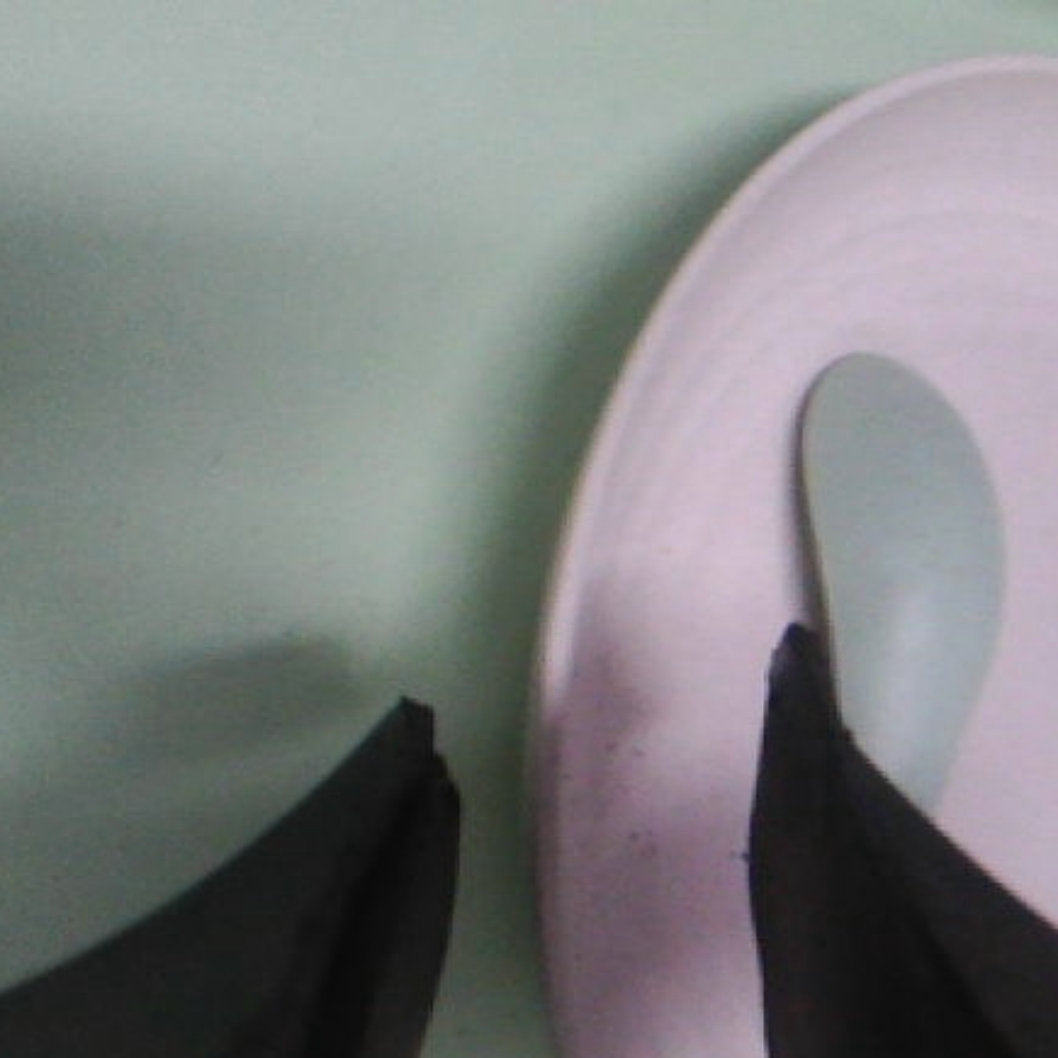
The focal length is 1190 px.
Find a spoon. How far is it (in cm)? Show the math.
Pixel: (901, 492)
Opposite edges: (878, 357), (945, 777)
Apparent size = sqrt((945 - 878)^2 + (777 - 357)^2) = 425 px
Actual size ≈ 6.4 cm
Distance from the camera = focal length * actual size / apparent size = 1190 * 6.4 / 425 = 17.9 cm
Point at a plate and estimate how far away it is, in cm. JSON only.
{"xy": [1034, 229], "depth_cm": 21.0}
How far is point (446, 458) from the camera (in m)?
0.153
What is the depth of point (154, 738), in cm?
13.2
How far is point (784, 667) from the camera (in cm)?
13.3
